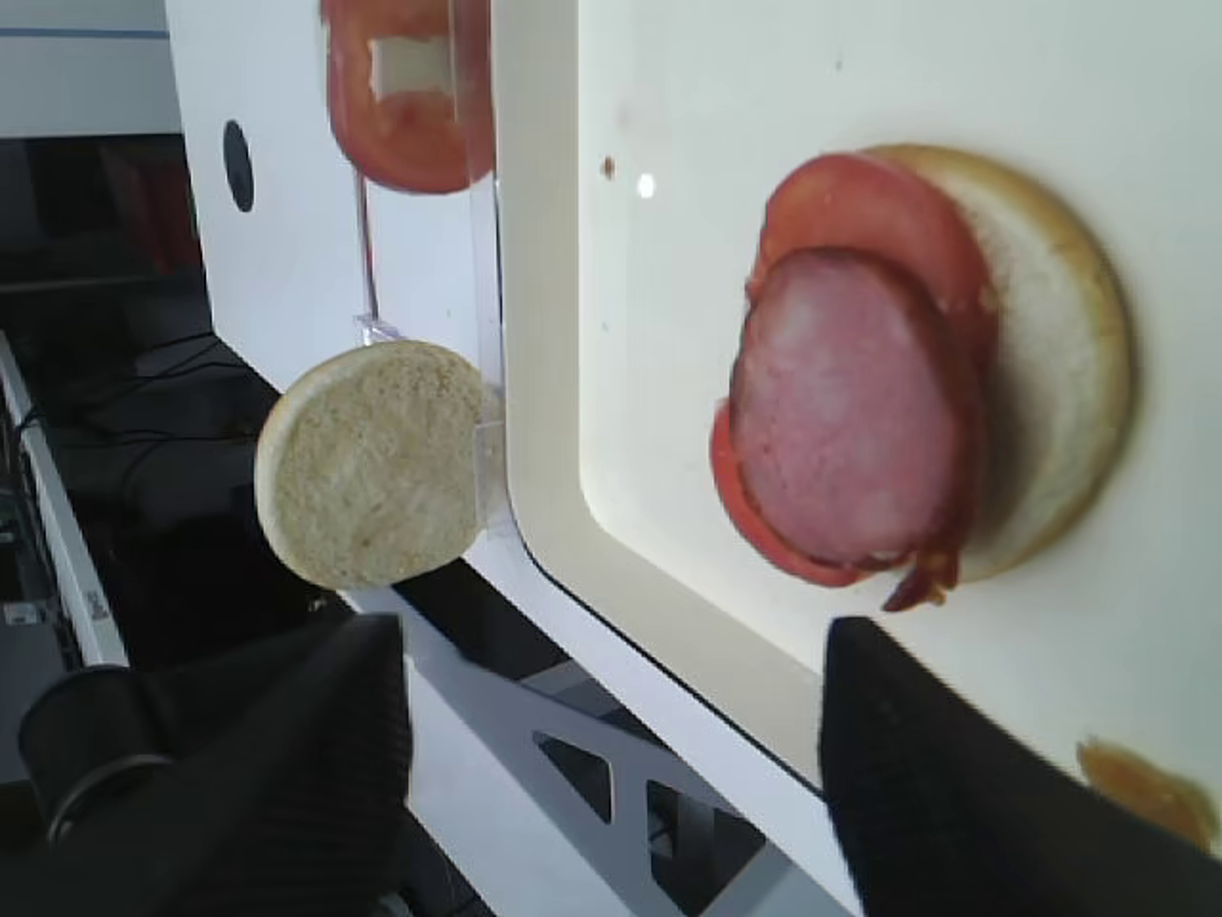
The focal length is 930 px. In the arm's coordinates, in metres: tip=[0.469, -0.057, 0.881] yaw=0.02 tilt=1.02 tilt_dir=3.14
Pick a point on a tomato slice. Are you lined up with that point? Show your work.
Tomato slice: at (405, 138)
Going straight down, the gripper lands at: (1057, 523)
Error right in the picture ~ -0.204 m
Error up in the picture ~ 0.055 m
Picture right, in the arm's axes = (cos(yaw), sin(yaw)) = (cos(0.02), sin(0.02)) = (1.000, 0.020)
Picture up, in the arm's axes = (-sin(yaw), cos(yaw)) = (-0.020, 1.000)
Move = error right * picture right + error up * picture up = -0.204 * (1.000, 0.020) + 0.055 * (-0.020, 1.000) = (-0.205, 0.051) m
Goal = tip + move = (0.469, -0.057) + (-0.205, 0.051) = (0.264, -0.006) m
Length of the move = sqrt((-0.205)**2 + 0.051**2) = 0.211 m
Lined up (within 0.02 m)? 0.211 >= 0.02, so no
